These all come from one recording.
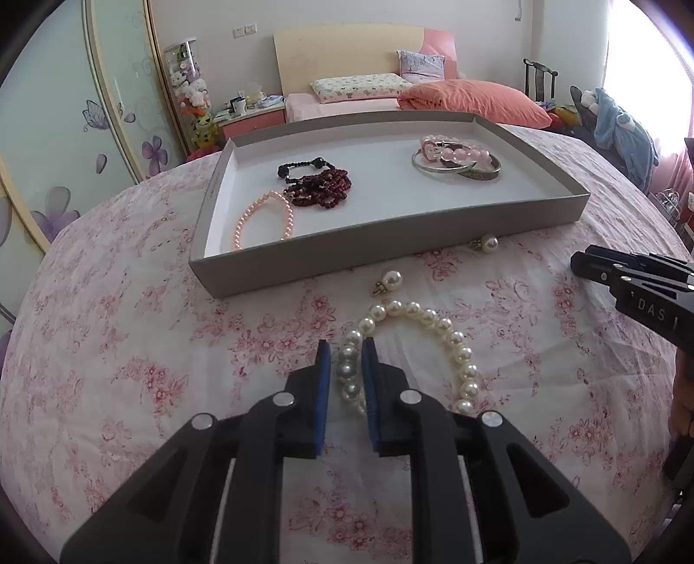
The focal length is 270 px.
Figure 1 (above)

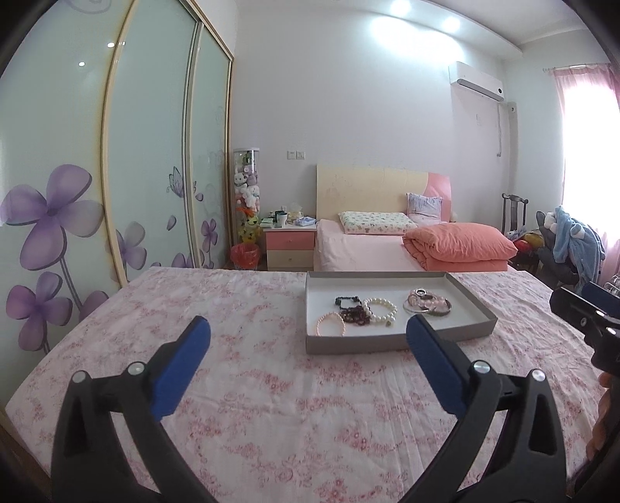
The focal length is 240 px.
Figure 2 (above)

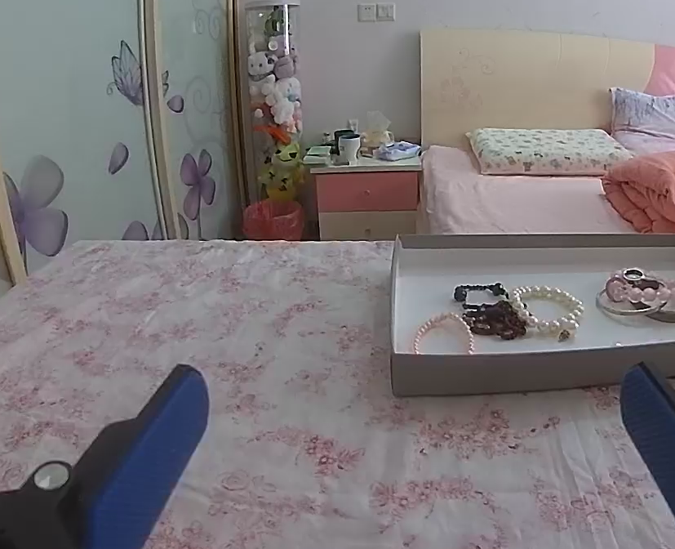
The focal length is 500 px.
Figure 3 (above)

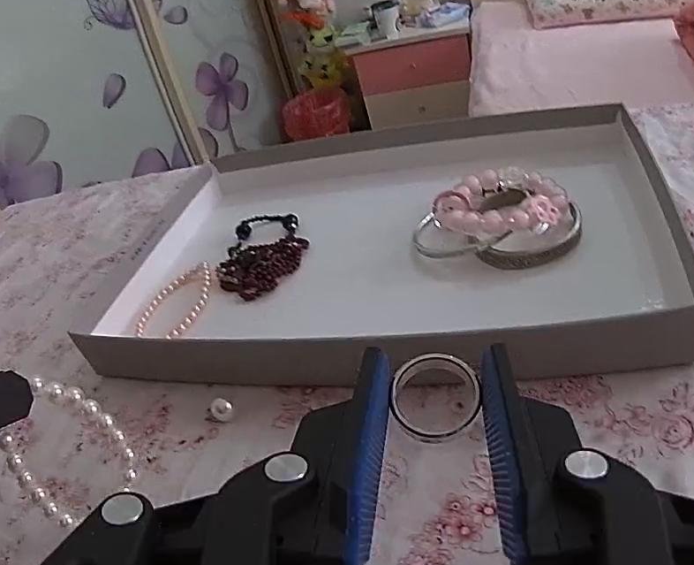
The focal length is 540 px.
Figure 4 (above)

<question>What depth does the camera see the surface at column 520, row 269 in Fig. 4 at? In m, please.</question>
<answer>It's 0.271 m away.</answer>
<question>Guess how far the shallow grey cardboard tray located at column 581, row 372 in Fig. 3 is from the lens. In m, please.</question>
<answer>Approximately 0.299 m.</answer>
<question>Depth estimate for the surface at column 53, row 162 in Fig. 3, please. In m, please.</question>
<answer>The camera is 1.055 m from the surface at column 53, row 162 in Fig. 3.</answer>
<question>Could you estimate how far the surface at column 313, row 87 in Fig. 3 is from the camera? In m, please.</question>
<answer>Somewhere near 2.263 m.</answer>
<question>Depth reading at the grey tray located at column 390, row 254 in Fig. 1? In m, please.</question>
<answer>About 0.159 m from the camera.</answer>
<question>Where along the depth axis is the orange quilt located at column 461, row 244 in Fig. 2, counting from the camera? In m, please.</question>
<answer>1.175 m from the camera.</answer>
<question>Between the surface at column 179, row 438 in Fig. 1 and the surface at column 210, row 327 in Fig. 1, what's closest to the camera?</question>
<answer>The surface at column 179, row 438 in Fig. 1 is closest.</answer>
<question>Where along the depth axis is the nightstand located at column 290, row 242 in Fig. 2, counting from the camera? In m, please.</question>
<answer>It's about 2.095 m away.</answer>
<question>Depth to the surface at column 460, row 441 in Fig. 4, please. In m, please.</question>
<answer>Roughly 0.207 m.</answer>
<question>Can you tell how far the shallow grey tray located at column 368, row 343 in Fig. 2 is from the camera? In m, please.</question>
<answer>Roughly 0.295 m.</answer>
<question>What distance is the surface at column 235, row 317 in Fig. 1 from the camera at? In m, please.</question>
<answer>Around 0.146 m.</answer>
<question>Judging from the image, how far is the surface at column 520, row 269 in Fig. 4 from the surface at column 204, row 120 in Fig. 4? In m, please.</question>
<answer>I get 1.684 m.</answer>
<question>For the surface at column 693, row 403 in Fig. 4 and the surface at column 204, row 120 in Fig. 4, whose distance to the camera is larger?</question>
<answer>Probably the surface at column 204, row 120 in Fig. 4.</answer>
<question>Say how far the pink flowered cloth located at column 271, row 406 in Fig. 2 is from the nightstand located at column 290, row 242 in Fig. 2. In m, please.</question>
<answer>Best guess: 1.896 m.</answer>
